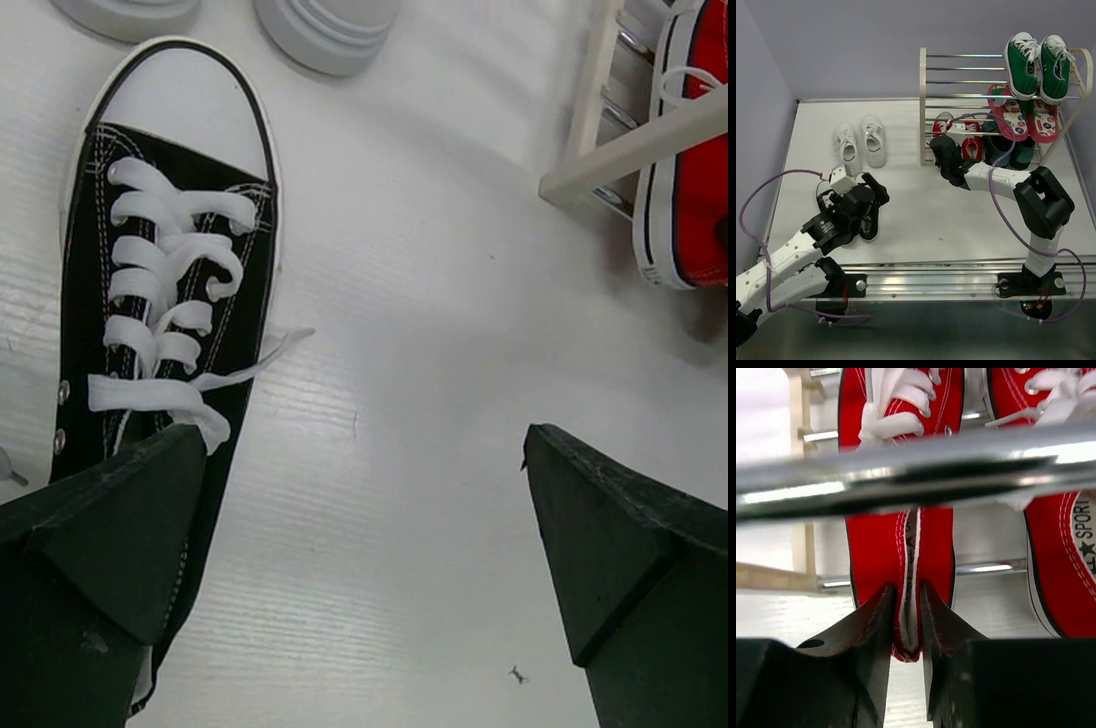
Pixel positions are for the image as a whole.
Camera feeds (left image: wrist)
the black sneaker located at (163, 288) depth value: 20.1 centimetres.
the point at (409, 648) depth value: 31.0 centimetres.
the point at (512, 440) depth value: 34.9 centimetres.
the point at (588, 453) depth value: 11.7 centimetres.
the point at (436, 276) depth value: 33.3 centimetres.
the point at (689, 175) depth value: 33.3 centimetres.
